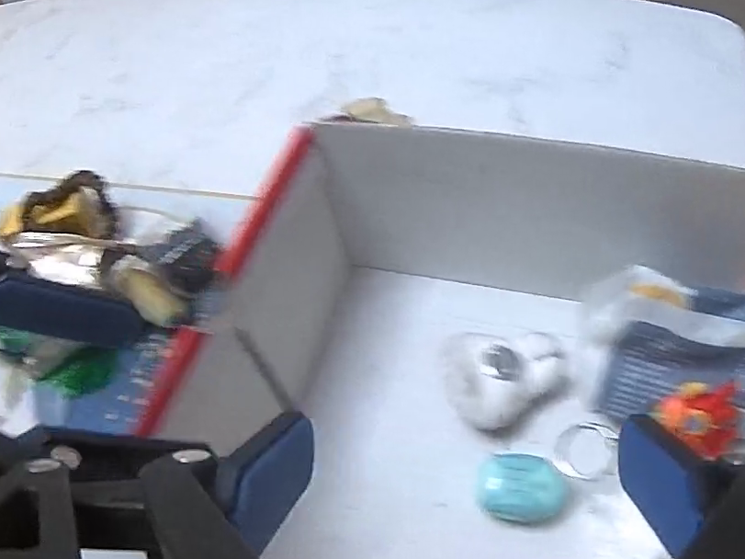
- distance the teal keychain @ x=518, y=490 to the orange toy @ x=701, y=416: 8.8 centimetres
- object width the teal keychain @ x=518, y=490: 4.4 centimetres
